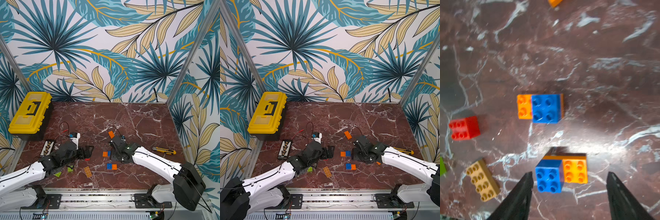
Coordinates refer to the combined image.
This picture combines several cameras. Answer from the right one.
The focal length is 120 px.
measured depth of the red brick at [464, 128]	21.5 cm
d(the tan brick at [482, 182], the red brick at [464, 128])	9.2 cm
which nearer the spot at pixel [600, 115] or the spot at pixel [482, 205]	the spot at pixel [600, 115]
